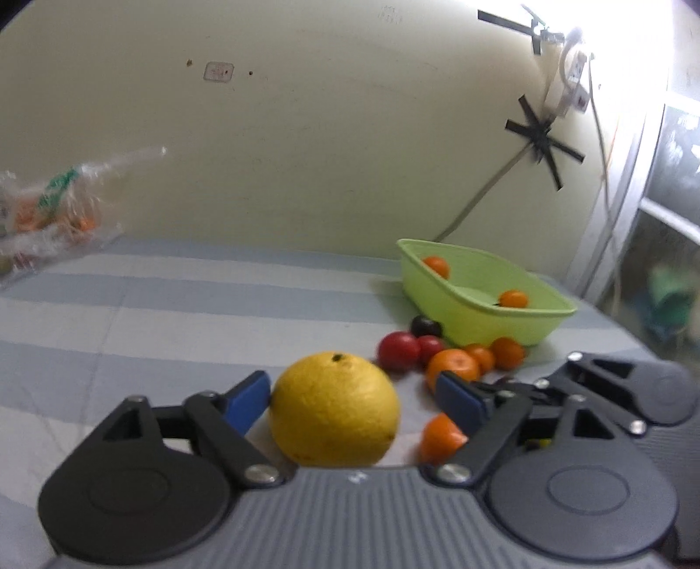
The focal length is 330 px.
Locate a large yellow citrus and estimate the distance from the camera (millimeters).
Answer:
[335,409], 126 millimeters

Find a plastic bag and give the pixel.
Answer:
[48,206]

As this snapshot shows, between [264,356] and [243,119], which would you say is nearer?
[264,356]

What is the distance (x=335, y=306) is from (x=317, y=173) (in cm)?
19.3

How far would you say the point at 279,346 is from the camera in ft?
0.794

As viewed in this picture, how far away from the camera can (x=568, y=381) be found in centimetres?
13.5

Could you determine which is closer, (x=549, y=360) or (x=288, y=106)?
(x=549, y=360)

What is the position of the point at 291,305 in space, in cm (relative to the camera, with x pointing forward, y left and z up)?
(30.1, 6.2, -0.4)

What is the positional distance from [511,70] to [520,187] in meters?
0.211

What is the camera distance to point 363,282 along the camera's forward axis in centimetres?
38.4

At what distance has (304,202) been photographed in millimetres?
416

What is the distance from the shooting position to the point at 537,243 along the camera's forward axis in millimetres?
583

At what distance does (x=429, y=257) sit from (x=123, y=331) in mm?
334

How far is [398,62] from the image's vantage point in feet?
1.127

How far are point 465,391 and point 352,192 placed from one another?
1.212 feet

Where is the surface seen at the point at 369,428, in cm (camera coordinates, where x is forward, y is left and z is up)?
(12.7, -0.5, -5.2)

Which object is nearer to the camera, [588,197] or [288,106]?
[288,106]

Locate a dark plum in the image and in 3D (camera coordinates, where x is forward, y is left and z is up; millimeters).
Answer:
(425, 326), at (272, -58, -21)

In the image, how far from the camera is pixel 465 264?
432 millimetres

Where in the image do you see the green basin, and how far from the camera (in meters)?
[543, 326], 0.293 meters

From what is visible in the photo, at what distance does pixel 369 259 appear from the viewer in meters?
0.467
